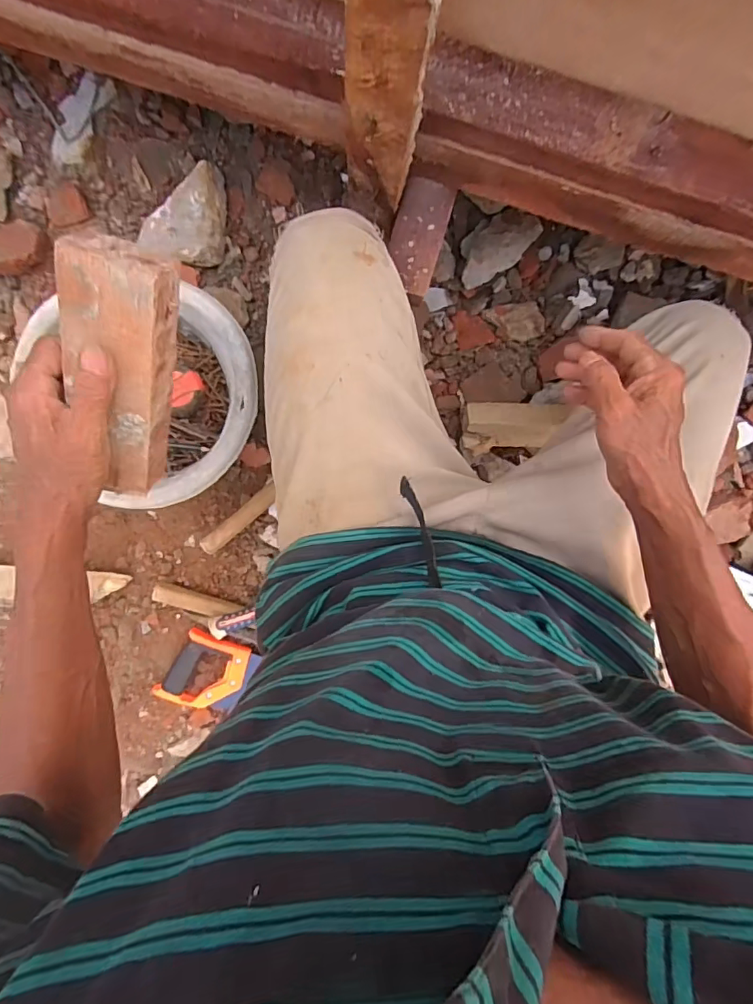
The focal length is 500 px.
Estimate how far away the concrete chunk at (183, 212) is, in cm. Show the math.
Opposite edges: (202, 160), (202, 268)
Real size ~ 14.4 cm
Apparent size = 268 - 160 = 108 px
Distance from the camera = focal length * real size / apparent size = 500 * 14.4 / 108 = 66.7 cm
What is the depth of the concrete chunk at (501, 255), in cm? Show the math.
Opposite edges: (460, 280), (542, 226)
Real size ~ 13.7 cm
Apparent size = sqrt((542 - 460)**2 + (280 - 226)**2) = 98 px
Distance from the camera = focal length * real size / apparent size = 500 * 13.7 / 98 = 69.9 cm
